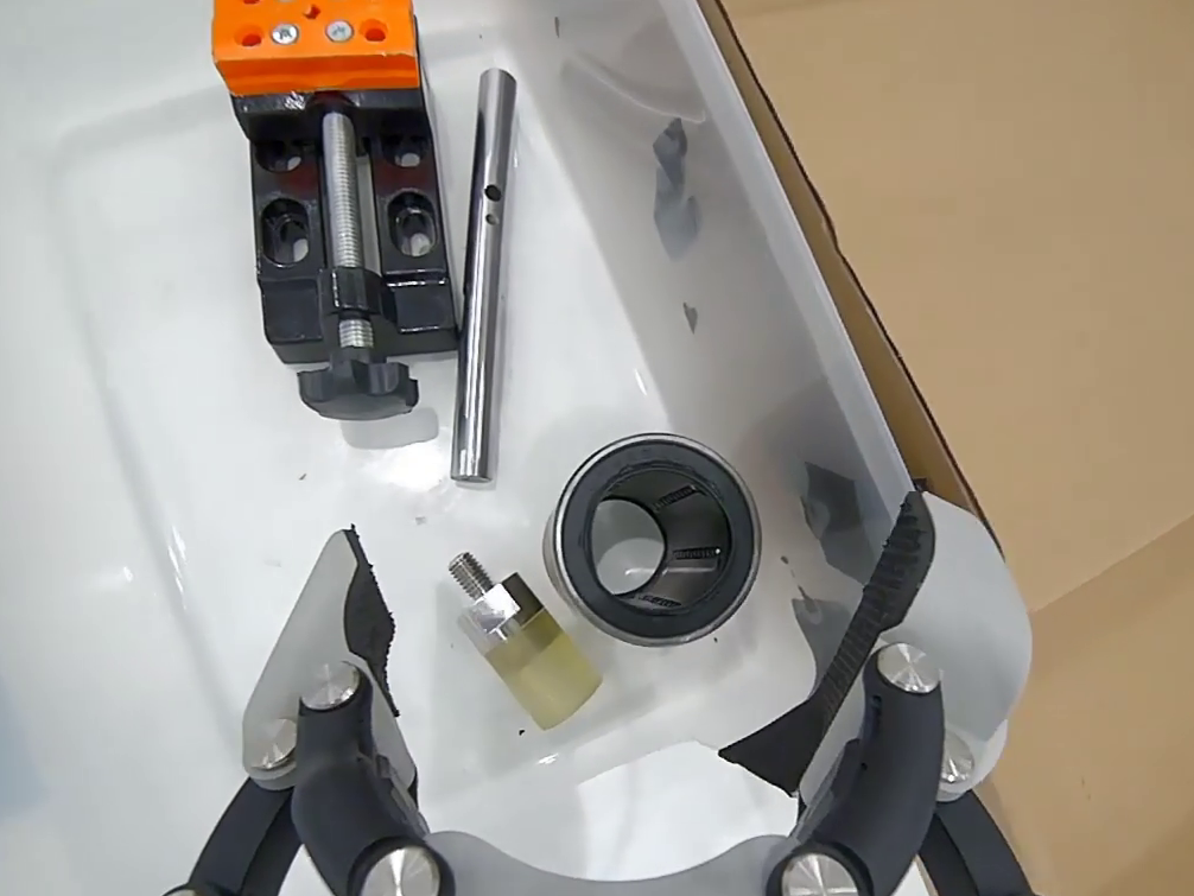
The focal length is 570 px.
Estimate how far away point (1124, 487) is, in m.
0.170
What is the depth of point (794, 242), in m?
0.119
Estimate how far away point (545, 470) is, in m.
0.200
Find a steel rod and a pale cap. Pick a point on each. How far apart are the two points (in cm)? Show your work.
Steel rod: pixel (482, 273), depth ≈ 19.5 cm
Pale cap: pixel (522, 641), depth ≈ 17.3 cm
Difference across the image ≈ 12.2 cm
Depth difference = 19.5 − 17.3 = 2.2 cm
Total distance = √(difference across the image² + depth difference²) = √(12.2² + 2.2²) = 12.4 cm
